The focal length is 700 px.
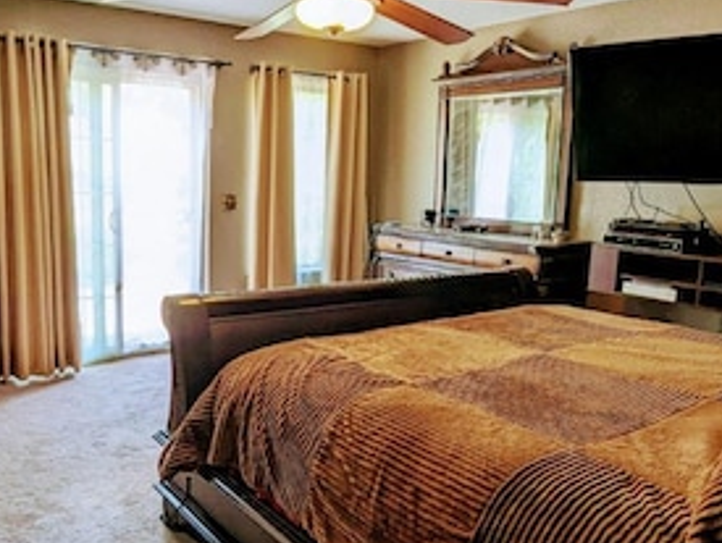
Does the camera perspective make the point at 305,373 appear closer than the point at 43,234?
Yes

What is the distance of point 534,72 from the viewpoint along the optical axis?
4789 millimetres

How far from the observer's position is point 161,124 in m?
4.74

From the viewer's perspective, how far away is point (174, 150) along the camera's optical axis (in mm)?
4833

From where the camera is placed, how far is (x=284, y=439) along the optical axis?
197 centimetres

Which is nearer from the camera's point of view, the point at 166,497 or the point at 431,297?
the point at 166,497

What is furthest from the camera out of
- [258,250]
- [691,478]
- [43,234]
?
[258,250]

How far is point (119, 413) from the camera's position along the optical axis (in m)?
3.73

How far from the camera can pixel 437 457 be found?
1.62 metres

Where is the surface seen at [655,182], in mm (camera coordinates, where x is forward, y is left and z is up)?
(3995, -1587, 490)

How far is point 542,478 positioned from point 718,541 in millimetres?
375

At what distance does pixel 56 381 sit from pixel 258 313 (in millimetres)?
2291

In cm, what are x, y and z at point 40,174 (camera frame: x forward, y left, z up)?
(411, 197, 59)

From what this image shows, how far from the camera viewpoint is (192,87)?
4838 mm

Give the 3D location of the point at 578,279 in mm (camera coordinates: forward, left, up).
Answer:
(4622, -1369, -51)

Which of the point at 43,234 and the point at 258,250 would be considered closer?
the point at 43,234

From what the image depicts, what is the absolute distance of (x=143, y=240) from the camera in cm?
478

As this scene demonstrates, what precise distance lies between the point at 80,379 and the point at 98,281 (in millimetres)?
693

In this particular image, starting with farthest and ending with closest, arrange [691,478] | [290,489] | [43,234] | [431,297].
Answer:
[43,234] > [431,297] > [290,489] > [691,478]

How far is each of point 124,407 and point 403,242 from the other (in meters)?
2.40

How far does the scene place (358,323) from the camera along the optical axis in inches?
114

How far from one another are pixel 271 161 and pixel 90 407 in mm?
2290

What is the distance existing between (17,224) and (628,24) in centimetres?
390
